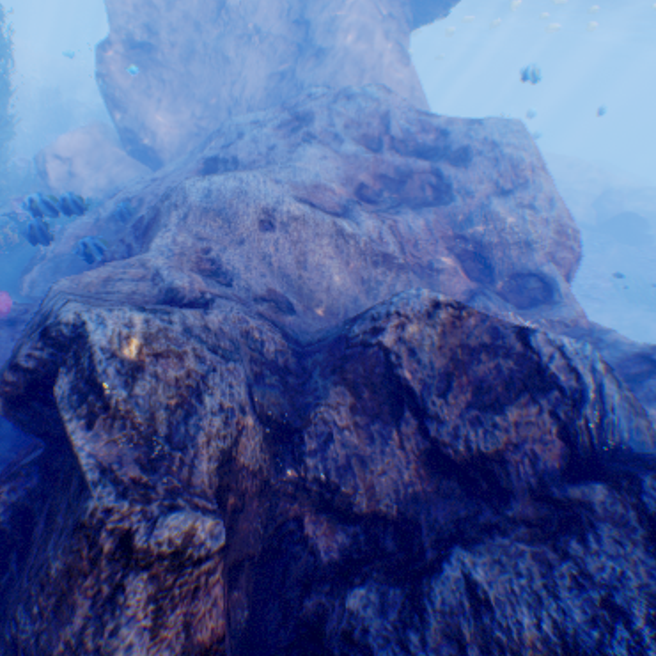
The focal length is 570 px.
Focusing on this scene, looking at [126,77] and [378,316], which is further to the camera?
[126,77]

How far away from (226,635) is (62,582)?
3.34ft

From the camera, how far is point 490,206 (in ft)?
29.3

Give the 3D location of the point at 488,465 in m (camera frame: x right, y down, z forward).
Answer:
(1.07, 0.91, 4.27)

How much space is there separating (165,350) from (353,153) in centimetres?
660

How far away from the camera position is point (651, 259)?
25.3m

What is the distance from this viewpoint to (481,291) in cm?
825

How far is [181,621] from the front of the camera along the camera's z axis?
316 cm

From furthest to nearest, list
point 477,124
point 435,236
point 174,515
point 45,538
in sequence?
1. point 477,124
2. point 435,236
3. point 45,538
4. point 174,515

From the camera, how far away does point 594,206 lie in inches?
1051

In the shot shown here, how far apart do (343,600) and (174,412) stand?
1551 mm

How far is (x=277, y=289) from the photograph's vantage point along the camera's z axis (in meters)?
6.43

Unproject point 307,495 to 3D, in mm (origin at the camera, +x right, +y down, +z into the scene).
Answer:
(-178, 1174, 4299)

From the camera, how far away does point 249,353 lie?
4.87 m

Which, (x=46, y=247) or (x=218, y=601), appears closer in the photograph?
(x=218, y=601)

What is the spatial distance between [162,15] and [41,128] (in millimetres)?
16374

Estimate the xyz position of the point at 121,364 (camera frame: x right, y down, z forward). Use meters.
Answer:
(-1.37, 0.23, 3.66)

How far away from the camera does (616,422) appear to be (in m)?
4.27

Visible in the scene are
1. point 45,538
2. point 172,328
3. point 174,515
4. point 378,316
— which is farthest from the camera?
point 378,316

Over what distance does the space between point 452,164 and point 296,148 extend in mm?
2779

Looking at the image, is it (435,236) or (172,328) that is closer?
(172,328)

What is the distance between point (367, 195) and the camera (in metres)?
8.93

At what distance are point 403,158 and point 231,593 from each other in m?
7.82
